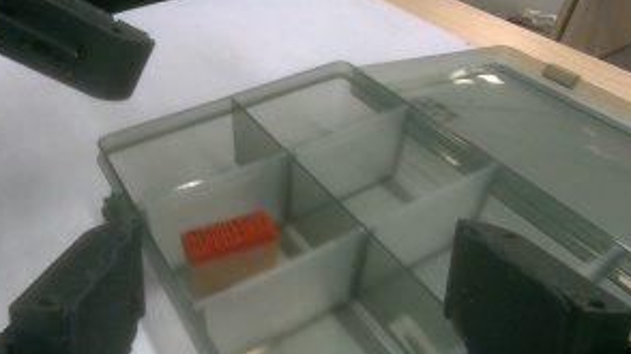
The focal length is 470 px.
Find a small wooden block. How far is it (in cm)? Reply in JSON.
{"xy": [230, 247], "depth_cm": 17.5}
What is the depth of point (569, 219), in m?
0.160
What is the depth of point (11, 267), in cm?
20.4
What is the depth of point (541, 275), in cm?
7.1
